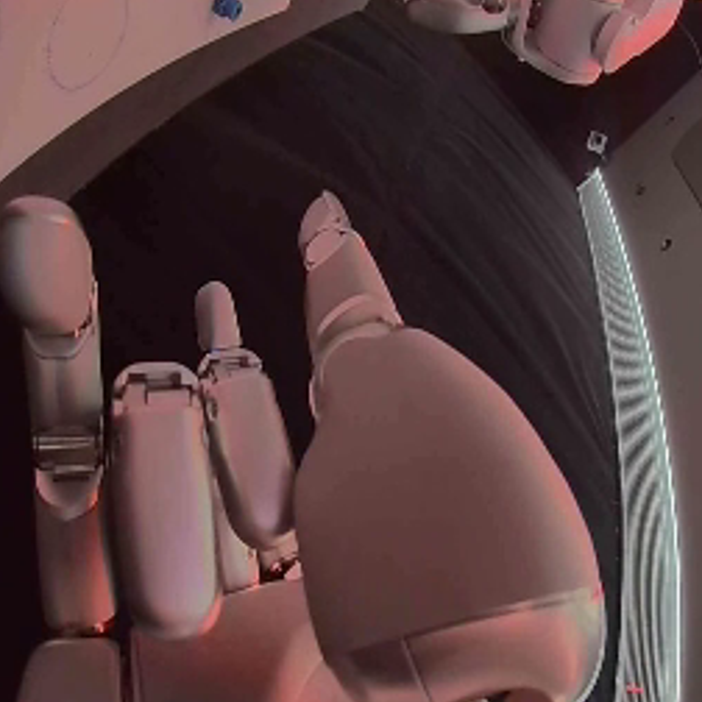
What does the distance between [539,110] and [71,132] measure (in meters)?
3.377

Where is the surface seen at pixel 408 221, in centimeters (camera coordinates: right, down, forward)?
(17.5, -31.4, 110.7)

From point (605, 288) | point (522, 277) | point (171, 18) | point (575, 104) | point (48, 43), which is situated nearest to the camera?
point (48, 43)

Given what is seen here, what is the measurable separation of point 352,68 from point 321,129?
53.1 centimetres

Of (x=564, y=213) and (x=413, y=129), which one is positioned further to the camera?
(x=564, y=213)

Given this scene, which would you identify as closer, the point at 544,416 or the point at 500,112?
the point at 544,416

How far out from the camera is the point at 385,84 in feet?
4.948

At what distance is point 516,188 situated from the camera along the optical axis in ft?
6.101

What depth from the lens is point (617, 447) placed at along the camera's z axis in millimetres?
1345

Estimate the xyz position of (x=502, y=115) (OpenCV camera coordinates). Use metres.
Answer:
(1.133, -1.381, 2.453)

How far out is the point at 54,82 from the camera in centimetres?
15.7

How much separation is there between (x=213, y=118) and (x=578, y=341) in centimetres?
156.3

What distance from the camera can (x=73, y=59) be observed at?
16.2 centimetres

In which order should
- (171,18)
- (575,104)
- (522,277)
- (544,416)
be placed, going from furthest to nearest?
(575,104) > (522,277) > (544,416) > (171,18)

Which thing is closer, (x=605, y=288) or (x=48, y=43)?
(x=48, y=43)

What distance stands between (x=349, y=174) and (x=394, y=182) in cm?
18.4

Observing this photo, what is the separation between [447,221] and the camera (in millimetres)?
1243

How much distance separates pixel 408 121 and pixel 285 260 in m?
0.973

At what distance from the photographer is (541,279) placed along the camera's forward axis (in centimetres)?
151.7

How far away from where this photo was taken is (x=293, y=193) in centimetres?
89.0

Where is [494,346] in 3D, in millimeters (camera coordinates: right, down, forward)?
(432, -11, 1089)

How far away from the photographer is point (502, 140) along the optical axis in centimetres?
212.5

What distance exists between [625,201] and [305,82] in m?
2.486
